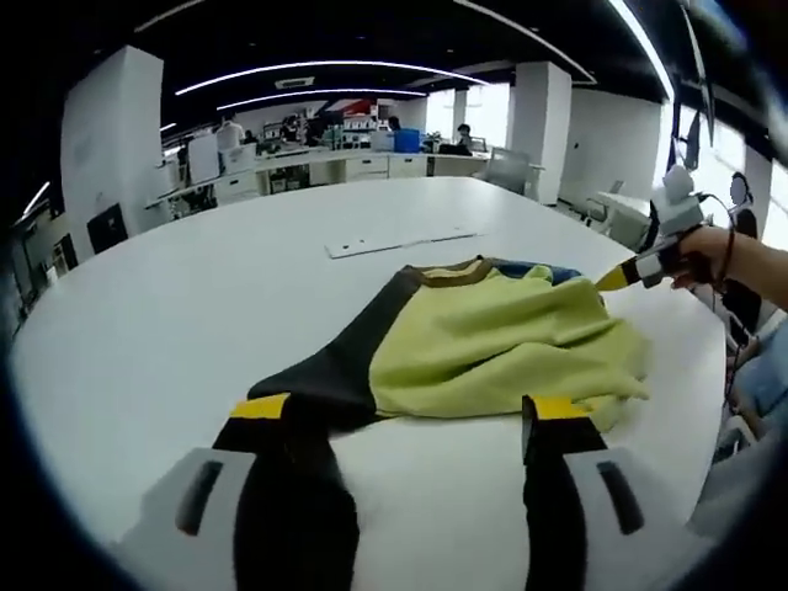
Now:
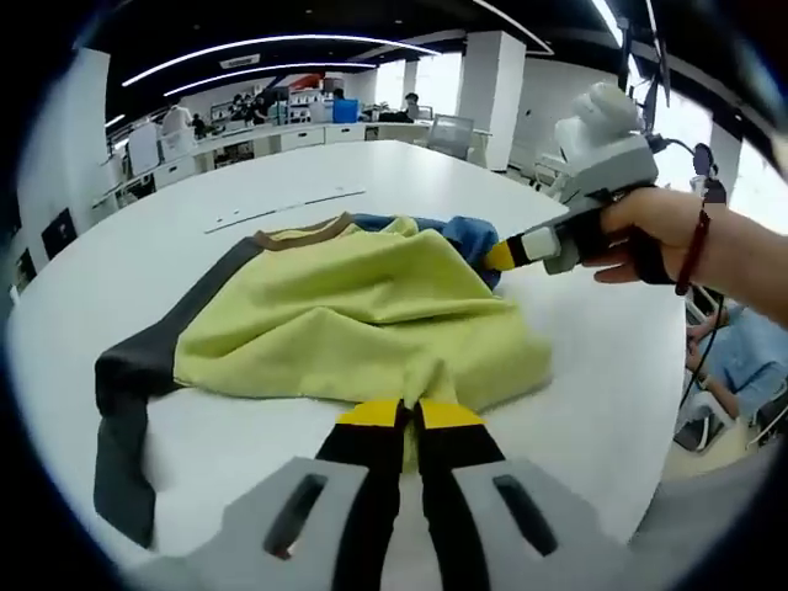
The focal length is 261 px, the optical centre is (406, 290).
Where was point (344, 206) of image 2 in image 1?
[467, 246]
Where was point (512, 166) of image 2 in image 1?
[563, 200]
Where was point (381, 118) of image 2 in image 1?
[441, 150]
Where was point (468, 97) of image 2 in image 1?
[519, 130]
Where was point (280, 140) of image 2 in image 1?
[344, 166]
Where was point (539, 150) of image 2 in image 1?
[591, 186]
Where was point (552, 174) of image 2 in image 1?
[601, 209]
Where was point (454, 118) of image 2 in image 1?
[510, 152]
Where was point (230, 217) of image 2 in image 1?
[357, 245]
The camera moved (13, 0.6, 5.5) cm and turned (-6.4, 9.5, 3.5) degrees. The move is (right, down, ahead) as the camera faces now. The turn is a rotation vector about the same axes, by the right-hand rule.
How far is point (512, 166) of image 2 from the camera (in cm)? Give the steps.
Same point in image 1: (563, 200)
Lens distortion: too large to triangulate
Estimated depth: about 441.3 cm
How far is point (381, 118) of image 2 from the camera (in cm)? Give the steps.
Same point in image 1: (441, 150)
Lens distortion: too large to triangulate
Estimated depth: about 219.8 cm
